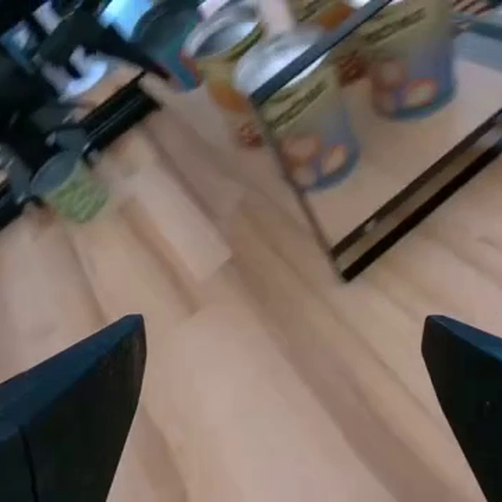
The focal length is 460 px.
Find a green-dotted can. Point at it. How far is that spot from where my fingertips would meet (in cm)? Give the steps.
Where the fingertips would meet: at (291, 331), depth ≈ 10.9 cm
Green-dotted can: at (67, 187), depth ≈ 50.7 cm
Forward = object depth - fingertip depth = 50.7 - 10.9 = 39.8 cm
Right of the fingertips ≈ -21.1 cm
Down from the fingertips ≈ -9.3 cm
Total distance = √(forward² + right² + down²) = √(39.8² + (-21.1)² + (-9.3)²) = 46.0 cm
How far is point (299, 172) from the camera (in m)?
0.343
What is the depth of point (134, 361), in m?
0.096
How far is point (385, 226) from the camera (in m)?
0.352
